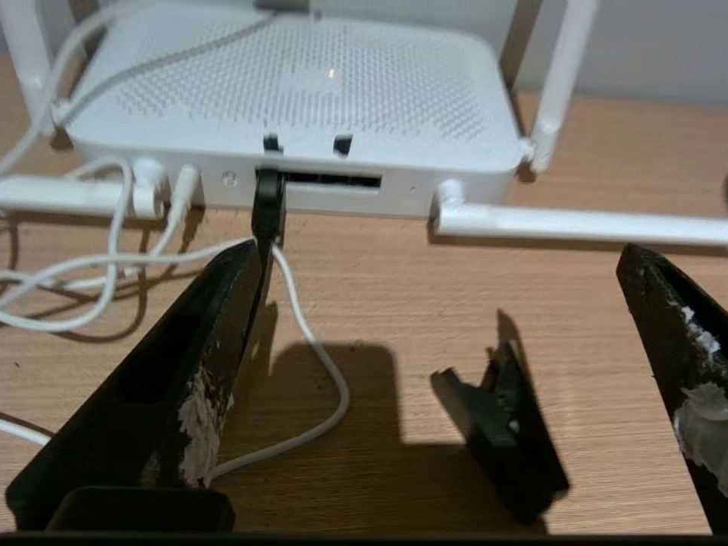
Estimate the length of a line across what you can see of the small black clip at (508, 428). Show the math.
Physical size ≈ 5.2 cm
Edge pixels: (482, 378), (549, 507)
Apparent size = sqrt((549 - 482)^2 + (507 - 378)^2) = 145 px
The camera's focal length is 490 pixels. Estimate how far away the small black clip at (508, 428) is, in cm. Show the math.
Distance = focal length * physical size / apparent size = 490 * 5.2 / 145 = 17.6 cm
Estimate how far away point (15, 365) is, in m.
0.175
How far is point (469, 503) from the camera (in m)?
0.168
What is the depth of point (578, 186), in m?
0.277
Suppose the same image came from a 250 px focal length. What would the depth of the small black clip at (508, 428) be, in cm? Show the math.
Distance = focal length * physical size / apparent size = 250 * 5.2 / 145 = 9.0 cm
